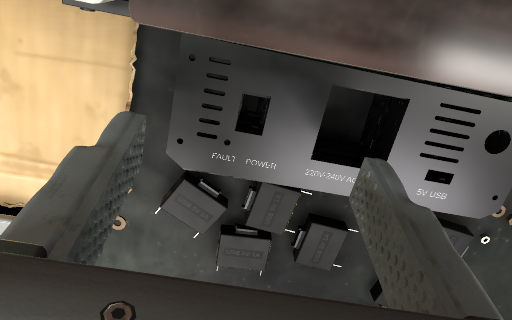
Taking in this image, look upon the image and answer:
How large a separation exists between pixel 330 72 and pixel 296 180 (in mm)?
53

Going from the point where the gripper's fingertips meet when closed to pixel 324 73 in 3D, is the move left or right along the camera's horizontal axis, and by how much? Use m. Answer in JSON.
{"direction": "right", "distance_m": 0.030}

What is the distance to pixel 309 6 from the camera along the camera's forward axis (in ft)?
0.424

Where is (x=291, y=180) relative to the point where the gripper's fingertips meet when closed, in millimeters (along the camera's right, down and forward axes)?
(18, 10, 41)

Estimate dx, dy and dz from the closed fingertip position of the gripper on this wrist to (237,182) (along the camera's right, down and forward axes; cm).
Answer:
(-1.0, 1.3, 8.3)

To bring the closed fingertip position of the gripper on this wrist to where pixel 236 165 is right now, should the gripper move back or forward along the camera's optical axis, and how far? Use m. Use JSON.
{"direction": "forward", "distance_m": 0.036}

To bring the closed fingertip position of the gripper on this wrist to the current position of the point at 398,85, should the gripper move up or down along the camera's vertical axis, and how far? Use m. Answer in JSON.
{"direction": "up", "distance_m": 0.032}

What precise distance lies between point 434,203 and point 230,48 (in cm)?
12.5

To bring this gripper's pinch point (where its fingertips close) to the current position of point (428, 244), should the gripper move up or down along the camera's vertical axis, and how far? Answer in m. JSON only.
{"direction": "down", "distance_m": 0.023}

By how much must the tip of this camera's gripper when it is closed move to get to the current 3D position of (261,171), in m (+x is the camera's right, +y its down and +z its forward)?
(0.003, 0.006, 0.038)

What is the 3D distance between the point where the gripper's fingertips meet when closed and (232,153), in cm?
3.5

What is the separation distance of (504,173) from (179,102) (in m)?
0.158

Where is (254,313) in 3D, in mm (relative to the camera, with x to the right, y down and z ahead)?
(0, 23, 62)

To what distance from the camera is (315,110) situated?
179 millimetres

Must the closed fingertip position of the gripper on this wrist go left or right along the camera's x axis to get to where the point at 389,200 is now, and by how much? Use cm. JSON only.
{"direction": "right", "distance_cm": 4.3}

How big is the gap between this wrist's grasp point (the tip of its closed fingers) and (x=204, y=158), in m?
0.041

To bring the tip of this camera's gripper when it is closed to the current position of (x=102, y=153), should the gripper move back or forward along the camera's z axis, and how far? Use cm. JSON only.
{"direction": "back", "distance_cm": 3.9}

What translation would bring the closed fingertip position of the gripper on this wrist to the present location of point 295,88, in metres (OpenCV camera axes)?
(0.018, -0.031, 0.022)

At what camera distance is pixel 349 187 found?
0.196 m

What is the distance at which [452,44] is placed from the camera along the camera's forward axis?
136 millimetres
